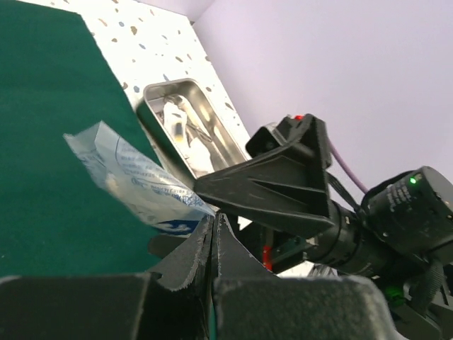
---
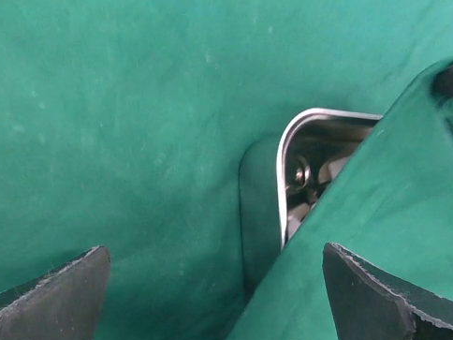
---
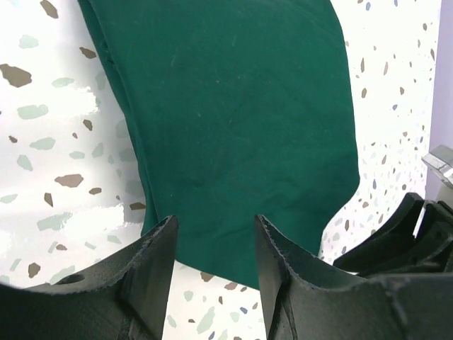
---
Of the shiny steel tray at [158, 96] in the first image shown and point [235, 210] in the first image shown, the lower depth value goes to point [235, 210] in the first image shown.
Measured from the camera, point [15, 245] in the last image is 22 cm away.
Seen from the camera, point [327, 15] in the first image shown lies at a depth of 58 cm.
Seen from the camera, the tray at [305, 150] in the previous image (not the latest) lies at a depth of 22 cm.
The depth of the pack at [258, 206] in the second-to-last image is 19 cm.
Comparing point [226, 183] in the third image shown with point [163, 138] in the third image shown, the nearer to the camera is point [163, 138] in the third image shown.
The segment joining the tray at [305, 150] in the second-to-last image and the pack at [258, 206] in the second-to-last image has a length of 5 cm.
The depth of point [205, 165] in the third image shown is 26 cm.
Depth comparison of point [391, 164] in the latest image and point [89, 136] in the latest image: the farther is point [391, 164] in the latest image.
